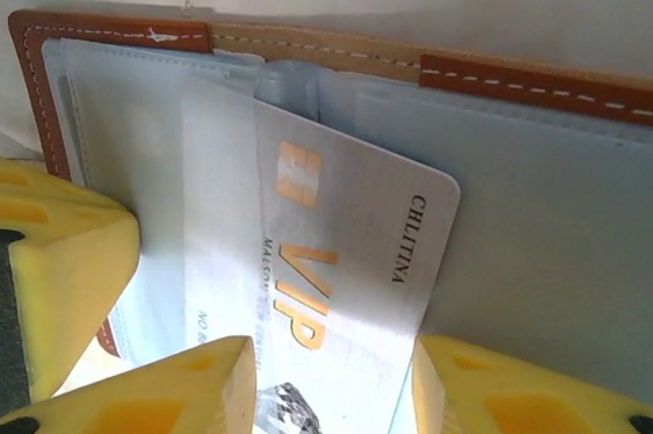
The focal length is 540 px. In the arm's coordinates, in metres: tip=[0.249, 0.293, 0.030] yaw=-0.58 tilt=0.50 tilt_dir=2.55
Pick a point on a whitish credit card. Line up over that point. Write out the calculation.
Whitish credit card: at (344, 262)
Going straight down, the gripper lands at: (357, 328)
Offset right in the picture ≈ -0.003 m
Offset up in the picture ≈ 0.014 m
Picture right, in the arm's axes = (cos(yaw), sin(yaw)) = (cos(-0.58), sin(-0.58)) = (0.836, -0.548)
Picture up, in the arm's axes = (-sin(yaw), cos(yaw)) = (0.548, 0.836)
Move = offset right × picture right + offset up × picture up = -0.003 × (0.836, -0.548) + 0.014 × (0.548, 0.836) = (0.005, 0.013) m
Goal = tip + move = (0.249, 0.293) + (0.005, 0.013) = (0.254, 0.306) m
Length of the move = √(0.005² + 0.013²) = 0.014 m
Lined up to begin with (within 0.02 m)? 0.014 < 0.02, so yes
